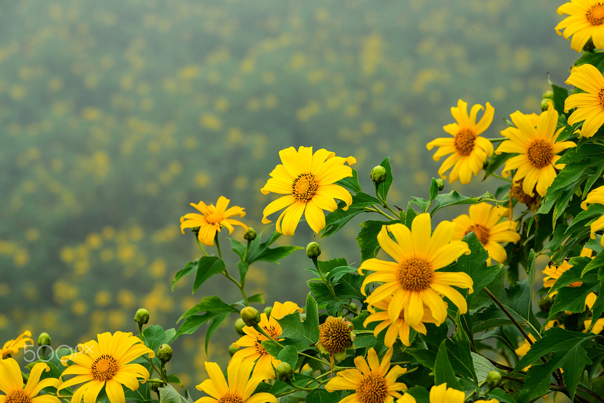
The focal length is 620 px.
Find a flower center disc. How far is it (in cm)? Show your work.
Position in the image: (415, 274)
Endpoints: (397, 279), (432, 269)
Size in pixels = √((432 − 397)² + (279 − 269)²) = 36 px
Actual size ≈ 3.3 cm
Depth = focal length × actual size ÷ size in pixels = 620 × 3.3 ÷ 36 = 56.8 cm
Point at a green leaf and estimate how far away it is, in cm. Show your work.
Position in the image: (444, 369)
Endpoints: (440, 343), (449, 386)
Size in pixels = √((449 − 440)² + (386 − 343)²) = 44 px
Actual size ≈ 3.7 cm
Depth = focal length × actual size ÷ size in pixels = 620 × 3.7 ÷ 44 = 52.1 cm
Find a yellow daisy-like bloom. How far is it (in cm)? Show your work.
Position in the image: (418, 271)
Endpoints: (406, 321), (429, 214)
Size in pixels = √((429 − 406)² + (321 − 214)²) = 109 px
Actual size ≈ 9.9 cm
Depth = focal length × actual size ÷ size in pixels = 620 × 9.9 ÷ 109 = 56.3 cm
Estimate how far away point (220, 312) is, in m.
0.812
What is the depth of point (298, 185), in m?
0.657
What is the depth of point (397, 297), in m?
0.550
